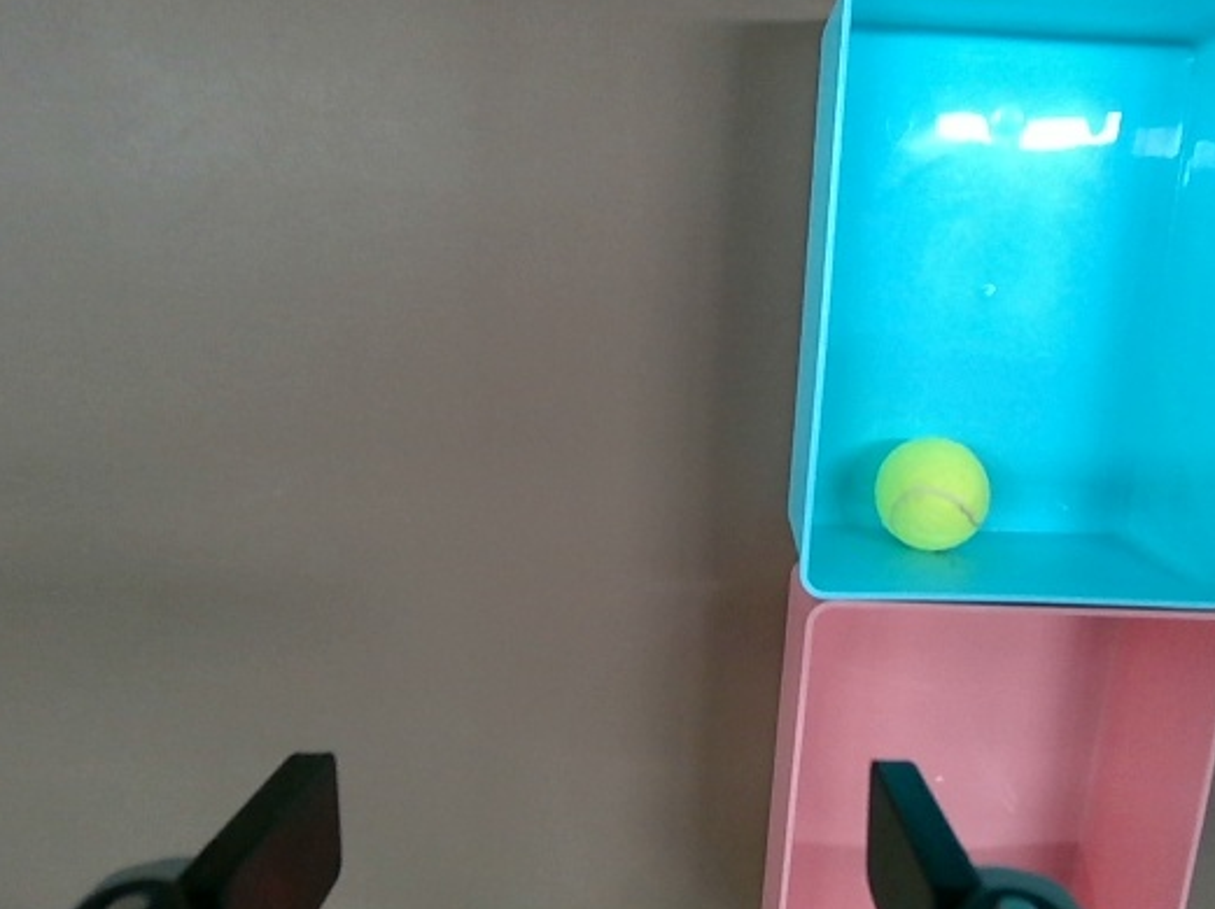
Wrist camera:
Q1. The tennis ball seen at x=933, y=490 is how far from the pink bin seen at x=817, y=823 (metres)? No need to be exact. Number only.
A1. 0.26

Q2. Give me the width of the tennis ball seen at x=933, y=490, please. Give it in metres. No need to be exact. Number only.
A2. 0.06

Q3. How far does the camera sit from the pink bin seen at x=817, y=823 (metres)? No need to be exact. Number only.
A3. 0.61

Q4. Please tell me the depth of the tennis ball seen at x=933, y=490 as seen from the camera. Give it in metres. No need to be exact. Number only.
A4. 0.51

